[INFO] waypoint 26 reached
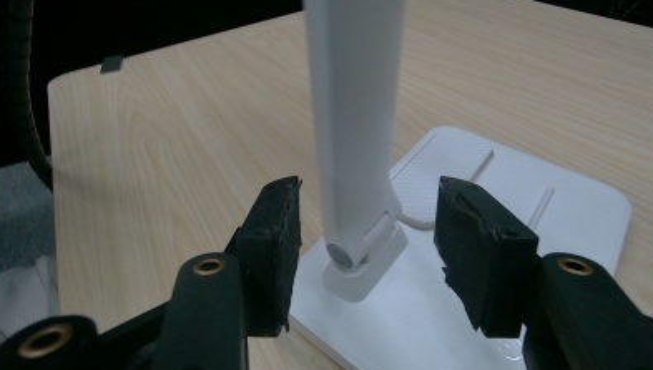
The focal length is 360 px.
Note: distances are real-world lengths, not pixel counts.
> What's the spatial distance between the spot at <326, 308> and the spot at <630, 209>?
7 inches
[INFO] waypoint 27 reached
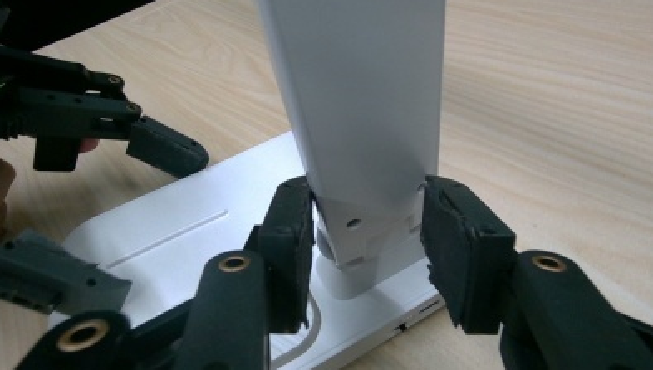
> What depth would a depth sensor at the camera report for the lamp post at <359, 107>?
3 inches
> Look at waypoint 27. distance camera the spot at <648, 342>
2 inches
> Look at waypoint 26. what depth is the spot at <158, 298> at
7 inches
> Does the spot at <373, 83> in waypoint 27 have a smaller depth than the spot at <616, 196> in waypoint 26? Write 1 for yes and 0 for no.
1
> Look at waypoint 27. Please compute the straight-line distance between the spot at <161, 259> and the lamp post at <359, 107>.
5 inches
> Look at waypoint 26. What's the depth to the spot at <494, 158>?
9 inches
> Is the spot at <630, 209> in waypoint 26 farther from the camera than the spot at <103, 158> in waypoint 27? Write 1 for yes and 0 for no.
0
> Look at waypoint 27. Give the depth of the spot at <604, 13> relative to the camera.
10 inches
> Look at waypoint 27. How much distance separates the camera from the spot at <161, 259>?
6 inches
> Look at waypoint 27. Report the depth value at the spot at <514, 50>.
10 inches
